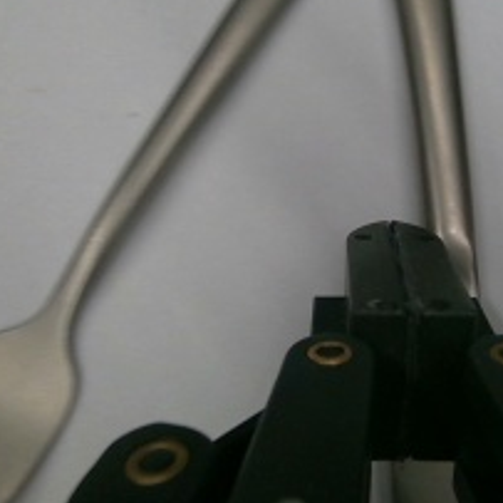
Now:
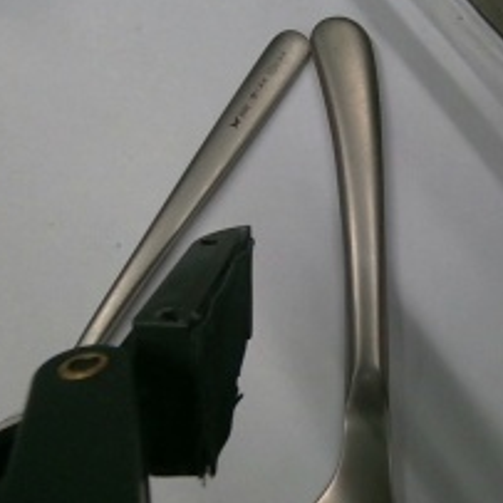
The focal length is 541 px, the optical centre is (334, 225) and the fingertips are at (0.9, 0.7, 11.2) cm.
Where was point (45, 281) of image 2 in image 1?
[33, 160]
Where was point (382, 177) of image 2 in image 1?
[456, 32]
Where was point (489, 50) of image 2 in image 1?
out of view
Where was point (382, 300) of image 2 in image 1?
[462, 162]
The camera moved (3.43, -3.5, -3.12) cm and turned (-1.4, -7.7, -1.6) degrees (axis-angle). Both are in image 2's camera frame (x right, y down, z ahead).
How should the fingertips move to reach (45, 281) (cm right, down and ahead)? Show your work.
Match in image 1: (33, 160)
Lens distortion: small
With the camera's turn undone = (33, 160) rotated by (1.4, 7.7, 1.6) degrees = (123, 144)
Parallax in y = 144 - 281 = -137 px
Pixels from centre = 144 - 225 = -81 px
Depth = (focal length * move down - pixels from centre * move ahead) / parallax = (541 * (-3.5) - (-81) * (-3.12)) / (-137) = (-1893.5 - 252.72) / (-137) = -2146.22 / (-137) = 15.7 cm
Right of the camera = (x - centre x) * depth / focal length = (45 - 334) * 15.7 / 541 = -8.4 cm
Down from the camera = (y - centre y) * depth / focal length = (281 - 225) * 15.7 / 541 = 1.6 cm
From the fingertips = (right, down, depth) - fingertips = (-8.4, 1.6, 15.7) - (0.9, 0.7, 11.2) = (-9.3, 0.9, 4.5) cm
Between the fingers? no
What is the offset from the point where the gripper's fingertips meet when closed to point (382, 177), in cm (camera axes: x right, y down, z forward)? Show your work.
Match in image 1: (456, 32)
Lens distortion: small
With the camera's turn undone = (456, 32) rotated by (1.4, 7.7, 1.6) degrees = (543, 13)
Parallax in y = 13 - 177 = -164 px
Pixels from centre = 13 - 225 = -212 px
Depth = (focal length * move down - pixels from centre * move ahead) / parallax = (541 * (-3.5) - (-212) * (-3.12)) / (-164) = (-1893.5 - 661.44) / (-164) = -2554.94 / (-164) = 15.6 cm
Right of the camera = (x - centre x) * depth / focal length = (382 - 334) * 15.6 / 541 = 1.4 cm
Down from the camera = (y - centre y) * depth / focal length = (177 - 225) * 15.6 / 541 = -1.4 cm
From the fingertips = (right, down, depth) - fingertips = (1.4, -1.4, 15.6) - (0.9, 0.7, 11.2) = (0.5, -2.1, 4.4) cm
Between the fingers? no
